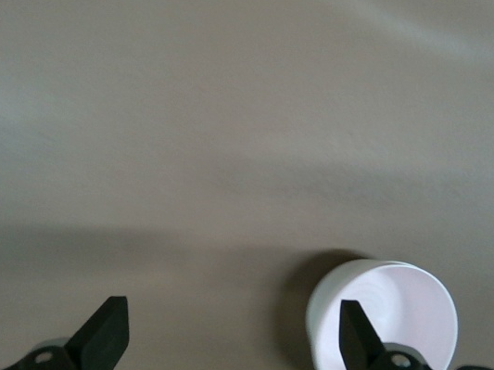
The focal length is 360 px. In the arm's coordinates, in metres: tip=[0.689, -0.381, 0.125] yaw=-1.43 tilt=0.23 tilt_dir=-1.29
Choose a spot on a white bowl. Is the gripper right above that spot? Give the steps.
White bowl: pixel (407, 304)
Going straight down, the gripper lands at: (210, 256)
Gap right in the picture ~ 0.159 m
Gap up in the picture ~ -0.048 m
Picture right, in the arm's axes = (cos(yaw), sin(yaw)) = (cos(-1.43), sin(-1.43)) = (0.140, -0.990)
Picture up, in the arm's axes = (-sin(yaw), cos(yaw)) = (0.990, 0.140)
Move = gap right * picture right + gap up * picture up = 0.159 * (0.140, -0.990) + (-0.048) * (0.990, 0.140) = (-0.025, -0.164) m
New position = tip + move = (0.689, -0.381) + (-0.025, -0.164) = (0.664, -0.545) m
Length of the move = sqrt((-0.025)**2 + (-0.164)**2) = 0.166 m
Lined up (within 0.02 m)? 0.166 >= 0.02, so no
